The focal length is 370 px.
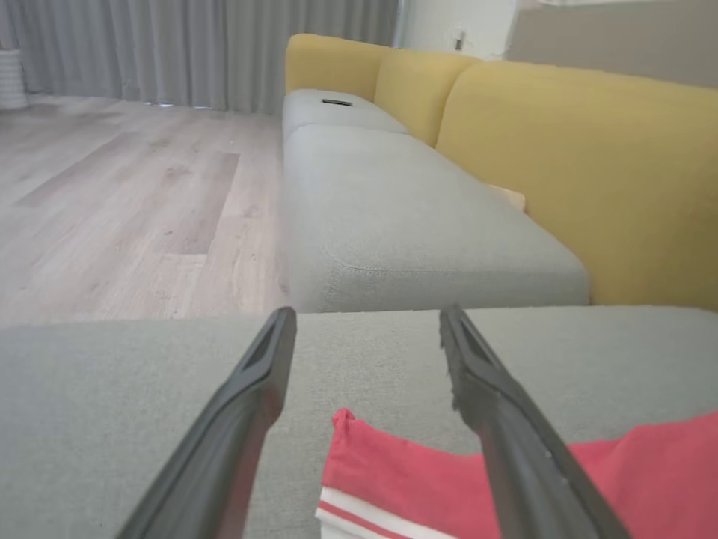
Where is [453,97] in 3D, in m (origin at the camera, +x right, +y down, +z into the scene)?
(0.374, -0.679, 1.461)

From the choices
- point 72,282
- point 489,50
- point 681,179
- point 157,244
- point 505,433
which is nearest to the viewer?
point 505,433

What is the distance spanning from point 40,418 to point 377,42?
370.4cm

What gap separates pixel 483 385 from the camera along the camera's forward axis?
75mm

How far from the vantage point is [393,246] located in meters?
0.630

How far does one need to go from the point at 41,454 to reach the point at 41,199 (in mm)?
1529

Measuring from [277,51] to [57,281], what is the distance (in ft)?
9.501

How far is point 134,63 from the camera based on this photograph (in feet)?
9.861

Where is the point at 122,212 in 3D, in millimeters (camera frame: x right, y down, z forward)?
(-868, -207, 1348)

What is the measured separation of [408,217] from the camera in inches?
28.16

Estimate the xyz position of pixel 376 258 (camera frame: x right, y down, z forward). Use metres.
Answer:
(0.029, -0.018, 0.606)

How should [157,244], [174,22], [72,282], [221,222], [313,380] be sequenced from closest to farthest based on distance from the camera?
[313,380], [72,282], [157,244], [221,222], [174,22]

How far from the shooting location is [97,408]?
10.68 inches

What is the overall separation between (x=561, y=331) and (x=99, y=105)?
351.7 cm

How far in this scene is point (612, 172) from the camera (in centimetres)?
72.9

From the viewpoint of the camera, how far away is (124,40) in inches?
114.78

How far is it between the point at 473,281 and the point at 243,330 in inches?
16.03

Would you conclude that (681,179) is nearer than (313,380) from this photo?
No

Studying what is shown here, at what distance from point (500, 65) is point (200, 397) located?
140.3 centimetres

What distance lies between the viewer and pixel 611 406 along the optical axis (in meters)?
0.324

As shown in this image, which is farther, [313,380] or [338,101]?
[338,101]

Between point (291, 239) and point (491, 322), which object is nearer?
point (491, 322)

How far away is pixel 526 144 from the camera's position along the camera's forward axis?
0.998 meters
